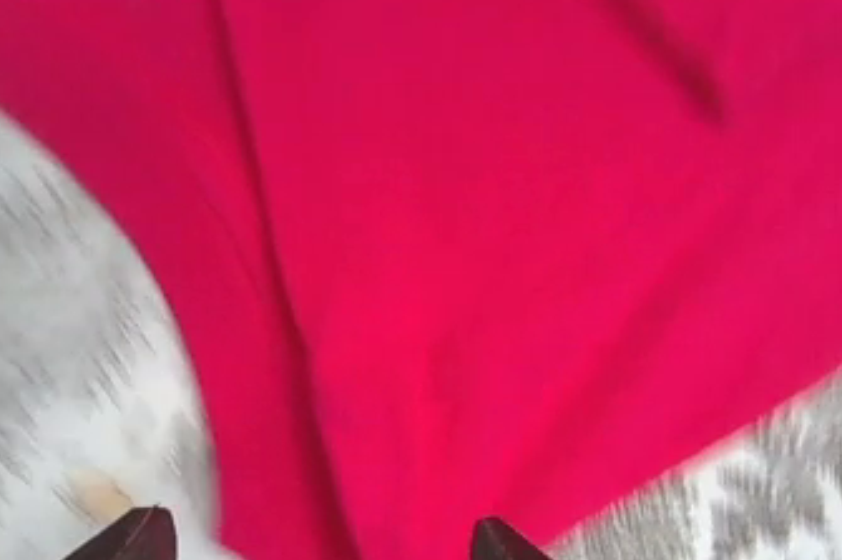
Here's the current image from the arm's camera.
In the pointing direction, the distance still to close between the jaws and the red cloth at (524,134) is 115 mm.
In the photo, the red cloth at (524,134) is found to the right of the gripper.
